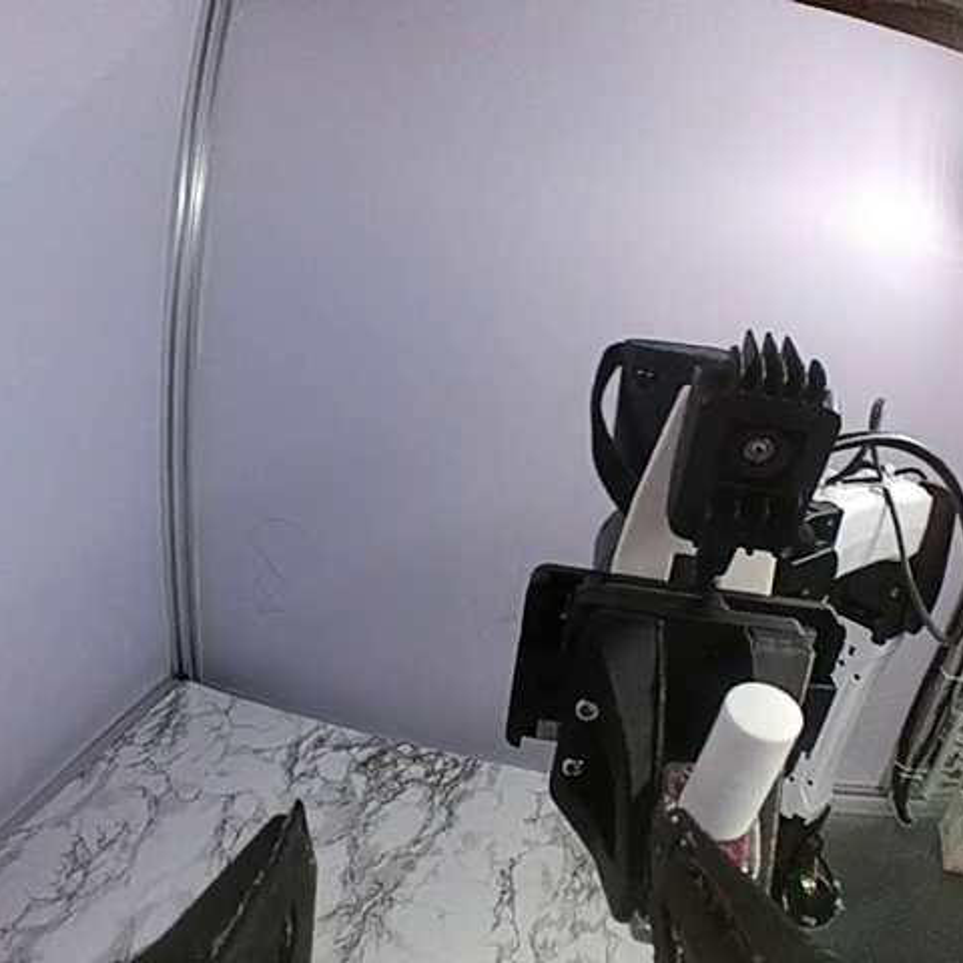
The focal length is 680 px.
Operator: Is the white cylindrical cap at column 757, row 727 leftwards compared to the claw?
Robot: nope
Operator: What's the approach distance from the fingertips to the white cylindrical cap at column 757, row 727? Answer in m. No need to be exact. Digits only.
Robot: 0.02
